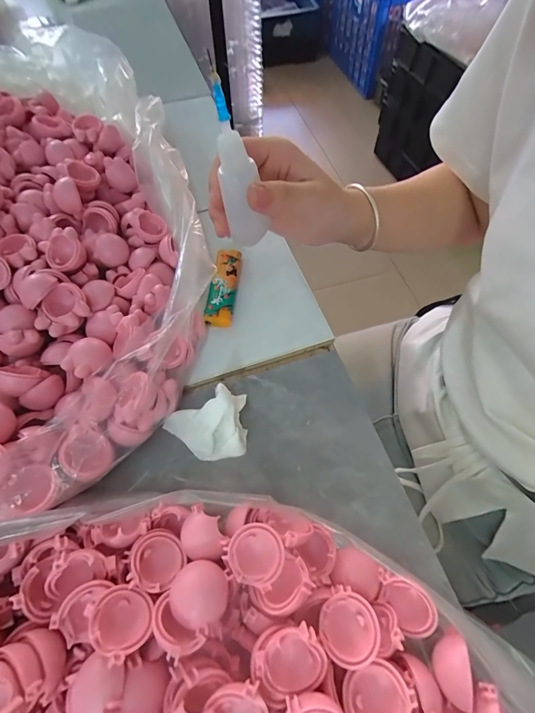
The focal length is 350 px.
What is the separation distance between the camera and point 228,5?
51.49 inches

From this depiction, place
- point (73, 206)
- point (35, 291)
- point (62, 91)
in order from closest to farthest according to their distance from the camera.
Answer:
point (35, 291) < point (73, 206) < point (62, 91)

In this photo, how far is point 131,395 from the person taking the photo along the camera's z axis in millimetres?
217

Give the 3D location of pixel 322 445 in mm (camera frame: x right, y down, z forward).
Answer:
(40, 64, 249)

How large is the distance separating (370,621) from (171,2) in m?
1.670

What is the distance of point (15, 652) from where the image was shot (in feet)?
0.527

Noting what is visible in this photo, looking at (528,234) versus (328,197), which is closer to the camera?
(528,234)

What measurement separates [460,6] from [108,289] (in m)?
1.492

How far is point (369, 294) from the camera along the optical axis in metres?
0.575

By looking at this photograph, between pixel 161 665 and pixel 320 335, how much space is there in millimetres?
225

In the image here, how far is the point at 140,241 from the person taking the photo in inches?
12.27

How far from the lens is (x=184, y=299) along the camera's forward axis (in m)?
0.259

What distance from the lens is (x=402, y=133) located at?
1.459 m

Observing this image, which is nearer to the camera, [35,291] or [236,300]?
[35,291]

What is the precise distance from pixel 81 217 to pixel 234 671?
33.9 centimetres

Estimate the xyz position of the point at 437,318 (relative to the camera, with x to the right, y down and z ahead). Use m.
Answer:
(0.216, -0.048, 0.440)

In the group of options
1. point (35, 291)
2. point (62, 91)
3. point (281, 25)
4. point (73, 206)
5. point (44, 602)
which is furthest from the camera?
point (281, 25)

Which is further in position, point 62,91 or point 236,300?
point 62,91

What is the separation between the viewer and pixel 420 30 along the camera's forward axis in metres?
1.198

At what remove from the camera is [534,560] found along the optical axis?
0.331 meters

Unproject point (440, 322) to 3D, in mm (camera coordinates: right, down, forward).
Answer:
(212, -41, 425)

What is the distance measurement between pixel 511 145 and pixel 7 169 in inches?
15.81

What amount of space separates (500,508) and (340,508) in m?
0.200
